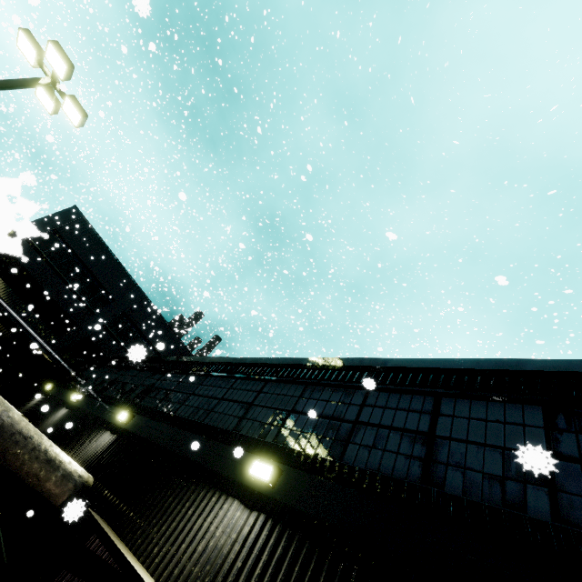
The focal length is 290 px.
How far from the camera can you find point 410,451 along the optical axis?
4.00 meters

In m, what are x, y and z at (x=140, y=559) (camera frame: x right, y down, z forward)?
(-2.30, 4.10, 4.44)

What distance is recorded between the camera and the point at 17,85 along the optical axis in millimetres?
8016

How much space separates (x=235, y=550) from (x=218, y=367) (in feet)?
16.7

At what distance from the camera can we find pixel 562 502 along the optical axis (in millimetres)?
2865

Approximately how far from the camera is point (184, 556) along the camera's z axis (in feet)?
13.6

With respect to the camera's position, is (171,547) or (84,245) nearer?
(171,547)

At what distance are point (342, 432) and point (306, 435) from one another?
2.28 ft

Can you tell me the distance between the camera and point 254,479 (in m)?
4.64

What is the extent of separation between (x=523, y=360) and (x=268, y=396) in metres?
4.70

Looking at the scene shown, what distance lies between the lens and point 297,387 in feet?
20.7

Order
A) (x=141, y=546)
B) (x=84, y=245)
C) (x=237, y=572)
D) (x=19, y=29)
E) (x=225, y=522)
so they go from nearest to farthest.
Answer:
(x=237, y=572) → (x=225, y=522) → (x=141, y=546) → (x=19, y=29) → (x=84, y=245)

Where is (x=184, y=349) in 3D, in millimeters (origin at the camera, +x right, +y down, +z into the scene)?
(-10545, 5789, 28719)

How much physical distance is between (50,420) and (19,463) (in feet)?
26.1

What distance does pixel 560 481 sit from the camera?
3.00 m

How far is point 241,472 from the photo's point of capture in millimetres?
4918

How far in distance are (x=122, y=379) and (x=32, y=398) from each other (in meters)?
9.25

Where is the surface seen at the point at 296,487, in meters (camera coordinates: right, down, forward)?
(0.07, 2.84, 4.20)

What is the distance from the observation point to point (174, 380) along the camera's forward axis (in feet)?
32.0

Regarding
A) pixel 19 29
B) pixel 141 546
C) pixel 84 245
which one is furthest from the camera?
pixel 84 245

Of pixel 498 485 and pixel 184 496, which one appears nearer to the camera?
pixel 498 485

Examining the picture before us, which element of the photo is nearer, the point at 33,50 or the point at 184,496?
the point at 184,496

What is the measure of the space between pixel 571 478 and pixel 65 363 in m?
26.2
